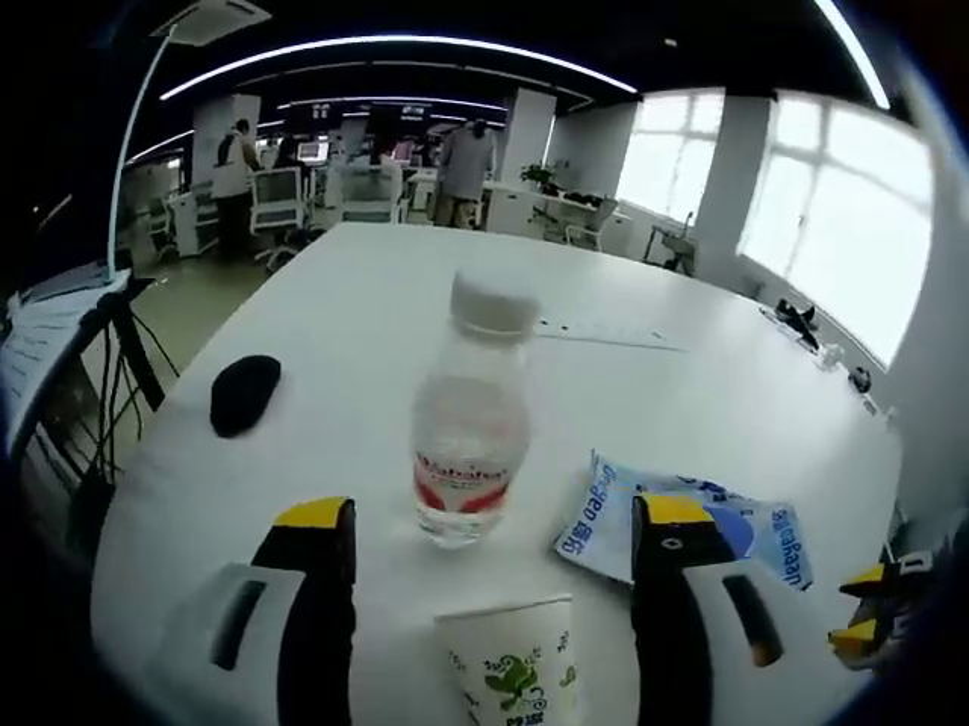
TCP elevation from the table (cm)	10
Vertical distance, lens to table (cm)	21
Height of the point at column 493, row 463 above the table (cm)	11
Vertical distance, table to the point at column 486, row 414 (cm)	13
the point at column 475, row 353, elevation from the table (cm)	15
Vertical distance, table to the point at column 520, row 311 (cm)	17
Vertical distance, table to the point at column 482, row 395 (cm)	14
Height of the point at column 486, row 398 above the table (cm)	13
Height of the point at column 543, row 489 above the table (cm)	0
